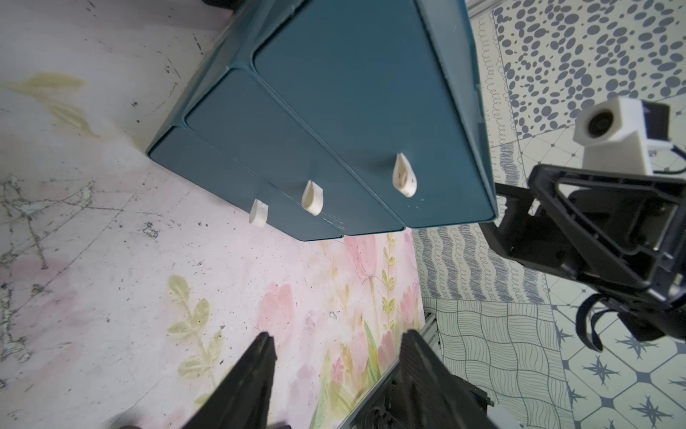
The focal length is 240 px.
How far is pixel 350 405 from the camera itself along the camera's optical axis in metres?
0.346

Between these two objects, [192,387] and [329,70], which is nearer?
[329,70]

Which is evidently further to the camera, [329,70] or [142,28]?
[142,28]

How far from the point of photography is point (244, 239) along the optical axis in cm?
26.0

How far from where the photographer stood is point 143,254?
0.191 meters

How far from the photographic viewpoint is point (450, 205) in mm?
183

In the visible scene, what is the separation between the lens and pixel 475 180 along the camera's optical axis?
0.155 m

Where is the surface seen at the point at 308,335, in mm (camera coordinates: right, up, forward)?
(-38, -150, 308)

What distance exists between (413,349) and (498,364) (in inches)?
27.11

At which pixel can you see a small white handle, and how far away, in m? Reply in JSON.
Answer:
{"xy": [403, 180], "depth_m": 0.140}

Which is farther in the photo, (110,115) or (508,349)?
(508,349)

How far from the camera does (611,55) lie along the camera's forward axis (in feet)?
1.563

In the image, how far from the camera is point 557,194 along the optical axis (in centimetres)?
14.8

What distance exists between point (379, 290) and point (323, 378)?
0.602 feet

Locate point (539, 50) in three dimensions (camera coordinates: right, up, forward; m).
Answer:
(0.459, 0.340, 0.548)

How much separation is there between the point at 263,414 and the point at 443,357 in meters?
0.726

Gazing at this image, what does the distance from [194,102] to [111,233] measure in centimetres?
12.3

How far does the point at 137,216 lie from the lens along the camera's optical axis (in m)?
0.191
